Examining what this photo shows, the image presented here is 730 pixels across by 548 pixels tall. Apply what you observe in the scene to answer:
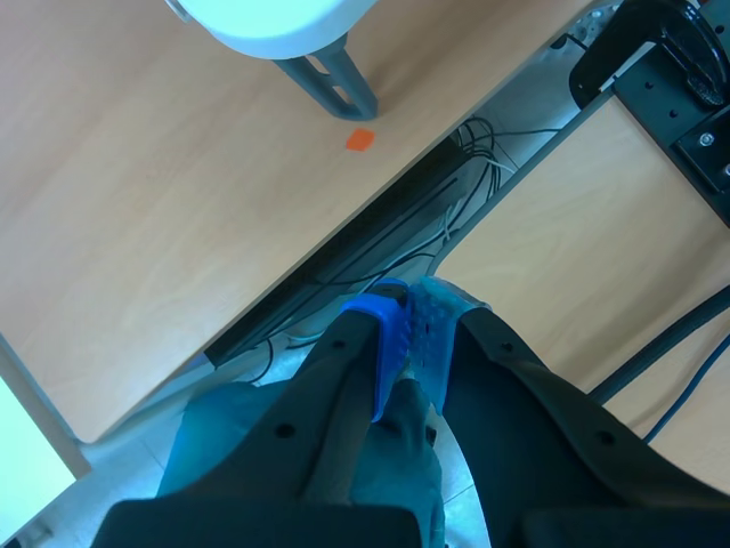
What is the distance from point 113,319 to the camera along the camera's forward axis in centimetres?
50.8

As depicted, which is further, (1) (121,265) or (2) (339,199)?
(1) (121,265)

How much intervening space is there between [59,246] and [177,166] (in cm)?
17.7

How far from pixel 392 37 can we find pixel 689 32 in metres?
0.236

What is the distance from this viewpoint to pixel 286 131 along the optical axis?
445 millimetres

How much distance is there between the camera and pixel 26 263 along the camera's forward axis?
1.717 ft

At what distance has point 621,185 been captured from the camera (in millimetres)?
373

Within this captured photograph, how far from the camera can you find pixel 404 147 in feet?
1.389

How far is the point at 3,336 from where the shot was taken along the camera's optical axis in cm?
54.3

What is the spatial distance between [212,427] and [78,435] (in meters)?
0.228

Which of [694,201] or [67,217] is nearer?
[694,201]

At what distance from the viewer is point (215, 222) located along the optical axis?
18.53 inches

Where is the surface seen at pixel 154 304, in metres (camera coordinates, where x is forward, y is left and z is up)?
(0.495, 0.238, -0.023)

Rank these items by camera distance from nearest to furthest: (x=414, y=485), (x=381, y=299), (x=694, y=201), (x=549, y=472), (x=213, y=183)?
(x=549, y=472)
(x=381, y=299)
(x=694, y=201)
(x=213, y=183)
(x=414, y=485)

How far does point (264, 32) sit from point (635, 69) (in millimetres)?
309

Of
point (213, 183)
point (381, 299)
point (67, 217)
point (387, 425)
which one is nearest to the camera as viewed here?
point (381, 299)

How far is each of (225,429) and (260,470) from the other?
0.747 metres

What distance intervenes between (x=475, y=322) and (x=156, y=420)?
0.721m

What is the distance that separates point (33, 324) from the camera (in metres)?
0.531

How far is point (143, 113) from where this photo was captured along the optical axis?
1.564 ft

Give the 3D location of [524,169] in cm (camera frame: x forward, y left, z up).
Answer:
(39.6, -13.7, 10.1)

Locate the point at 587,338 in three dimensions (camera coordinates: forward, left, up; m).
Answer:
(0.392, -0.192, -0.049)

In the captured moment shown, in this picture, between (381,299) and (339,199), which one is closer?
(381,299)
